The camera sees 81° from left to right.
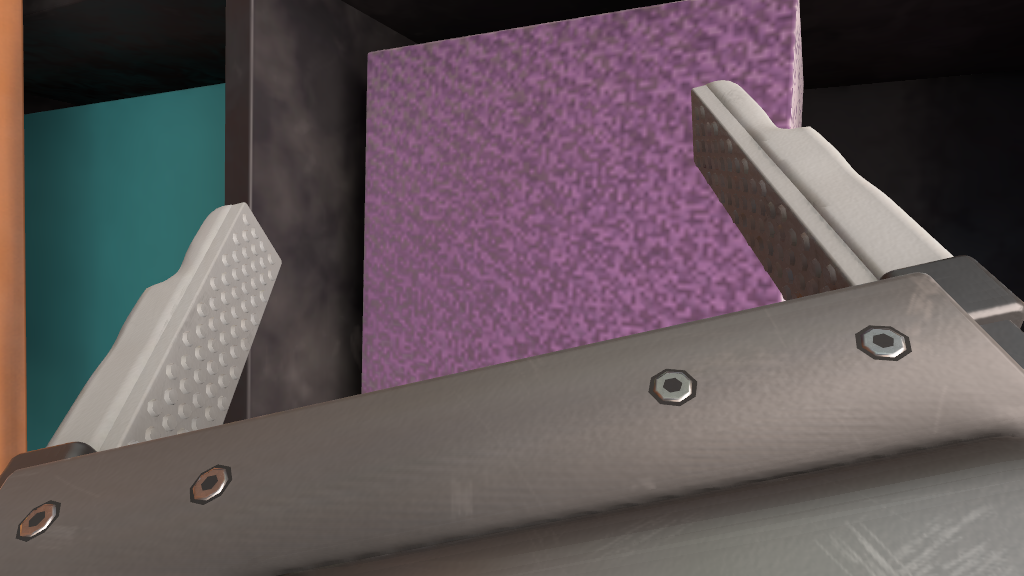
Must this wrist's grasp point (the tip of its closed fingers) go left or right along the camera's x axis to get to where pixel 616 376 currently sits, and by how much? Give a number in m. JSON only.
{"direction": "right", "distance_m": 0.021}

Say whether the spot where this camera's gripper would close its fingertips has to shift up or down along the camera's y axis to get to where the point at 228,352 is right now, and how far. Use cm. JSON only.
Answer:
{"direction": "down", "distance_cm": 4.1}

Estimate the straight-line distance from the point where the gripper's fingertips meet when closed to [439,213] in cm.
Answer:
19.9

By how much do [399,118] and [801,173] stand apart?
0.29 m

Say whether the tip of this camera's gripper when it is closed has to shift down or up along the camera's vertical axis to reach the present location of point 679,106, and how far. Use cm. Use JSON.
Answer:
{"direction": "up", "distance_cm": 5.9}

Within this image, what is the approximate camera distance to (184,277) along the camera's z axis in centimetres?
12.5

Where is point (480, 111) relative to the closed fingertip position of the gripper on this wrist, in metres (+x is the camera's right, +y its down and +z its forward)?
(-0.007, -0.071, 0.182)

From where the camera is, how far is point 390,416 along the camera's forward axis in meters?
0.07

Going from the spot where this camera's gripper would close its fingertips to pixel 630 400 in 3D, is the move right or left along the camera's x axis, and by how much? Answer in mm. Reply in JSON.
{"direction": "right", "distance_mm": 22}

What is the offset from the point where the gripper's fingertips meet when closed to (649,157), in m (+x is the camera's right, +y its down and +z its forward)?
(0.077, -0.037, 0.140)

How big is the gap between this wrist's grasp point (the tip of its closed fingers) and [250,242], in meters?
0.06

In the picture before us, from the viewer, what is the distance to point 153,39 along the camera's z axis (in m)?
0.47

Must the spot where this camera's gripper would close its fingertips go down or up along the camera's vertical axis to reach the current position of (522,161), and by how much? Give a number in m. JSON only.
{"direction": "up", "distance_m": 0.041}

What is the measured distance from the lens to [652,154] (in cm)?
29.0

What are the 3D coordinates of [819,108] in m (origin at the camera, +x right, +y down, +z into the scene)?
(0.280, -0.164, 0.543)

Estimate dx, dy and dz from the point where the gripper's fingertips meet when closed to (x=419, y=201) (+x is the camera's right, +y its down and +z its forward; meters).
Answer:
(-0.044, -0.024, 0.202)

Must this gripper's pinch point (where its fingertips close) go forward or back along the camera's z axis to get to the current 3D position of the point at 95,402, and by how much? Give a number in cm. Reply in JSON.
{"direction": "back", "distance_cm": 5.0}

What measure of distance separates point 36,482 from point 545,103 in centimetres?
28.1

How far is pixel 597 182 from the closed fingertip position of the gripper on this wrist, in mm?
164

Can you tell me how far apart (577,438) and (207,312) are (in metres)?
0.09
